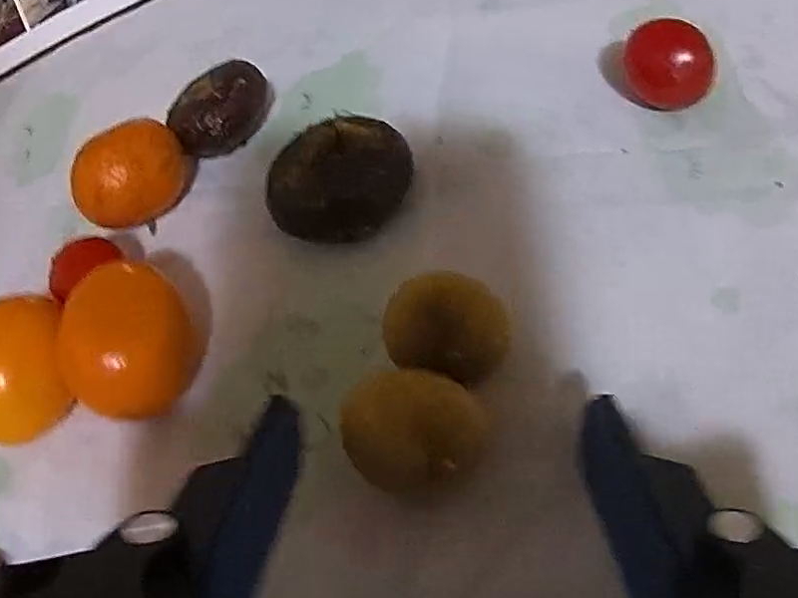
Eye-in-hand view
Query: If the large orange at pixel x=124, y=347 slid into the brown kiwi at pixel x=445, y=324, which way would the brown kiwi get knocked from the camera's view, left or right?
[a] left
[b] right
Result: b
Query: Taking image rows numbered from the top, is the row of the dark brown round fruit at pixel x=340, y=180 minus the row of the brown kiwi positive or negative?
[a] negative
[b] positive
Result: a
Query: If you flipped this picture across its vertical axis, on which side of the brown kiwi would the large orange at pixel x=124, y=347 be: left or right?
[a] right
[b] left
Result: a
